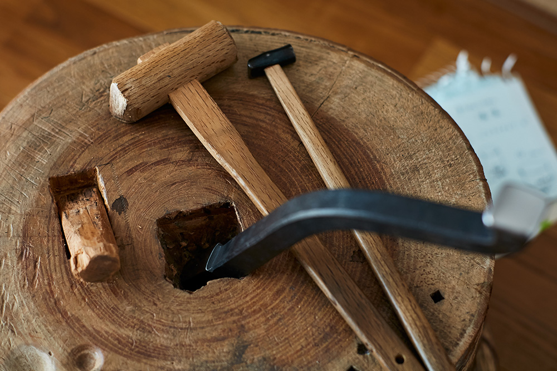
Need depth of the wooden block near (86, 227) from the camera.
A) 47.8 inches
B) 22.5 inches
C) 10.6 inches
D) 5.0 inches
B)
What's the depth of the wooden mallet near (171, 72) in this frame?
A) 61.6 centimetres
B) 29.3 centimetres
A)
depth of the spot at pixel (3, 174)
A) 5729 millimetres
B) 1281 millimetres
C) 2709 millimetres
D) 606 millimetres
D)
